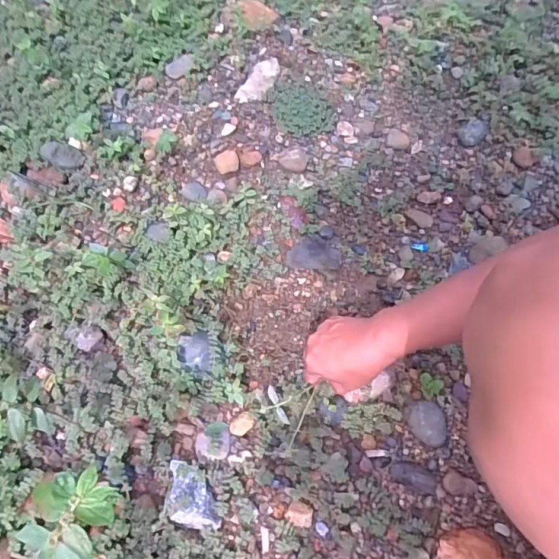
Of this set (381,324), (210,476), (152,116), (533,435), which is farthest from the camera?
(152,116)

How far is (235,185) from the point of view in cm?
73.4

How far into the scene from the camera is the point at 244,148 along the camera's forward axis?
2.516ft

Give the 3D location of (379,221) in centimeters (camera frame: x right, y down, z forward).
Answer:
(15.1, -8.8, 70.5)

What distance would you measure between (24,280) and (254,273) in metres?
0.31

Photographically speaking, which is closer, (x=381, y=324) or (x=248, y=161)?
(x=381, y=324)

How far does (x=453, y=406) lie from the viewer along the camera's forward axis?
0.56 metres

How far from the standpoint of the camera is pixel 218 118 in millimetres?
812

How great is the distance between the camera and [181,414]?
54.0cm

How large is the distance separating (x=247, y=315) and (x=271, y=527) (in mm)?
253

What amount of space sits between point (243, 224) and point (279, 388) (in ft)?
0.82

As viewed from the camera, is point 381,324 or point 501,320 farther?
point 381,324

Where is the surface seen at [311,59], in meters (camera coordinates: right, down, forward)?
(0.064, -0.433, 0.915)

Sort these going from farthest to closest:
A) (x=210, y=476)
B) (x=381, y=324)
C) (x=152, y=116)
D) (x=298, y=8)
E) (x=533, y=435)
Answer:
(x=298, y=8) > (x=152, y=116) > (x=210, y=476) > (x=381, y=324) > (x=533, y=435)

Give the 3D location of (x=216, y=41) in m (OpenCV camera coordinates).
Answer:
(-0.124, -0.470, 0.921)

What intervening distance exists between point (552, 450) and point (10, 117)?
91.3 cm

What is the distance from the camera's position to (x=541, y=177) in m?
0.79

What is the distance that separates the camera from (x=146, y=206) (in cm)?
70.8

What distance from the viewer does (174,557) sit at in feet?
1.52

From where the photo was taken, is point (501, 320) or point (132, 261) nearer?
point (501, 320)

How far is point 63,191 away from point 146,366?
35.0 centimetres

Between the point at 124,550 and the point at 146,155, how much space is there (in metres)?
0.56

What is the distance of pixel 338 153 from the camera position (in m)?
0.78
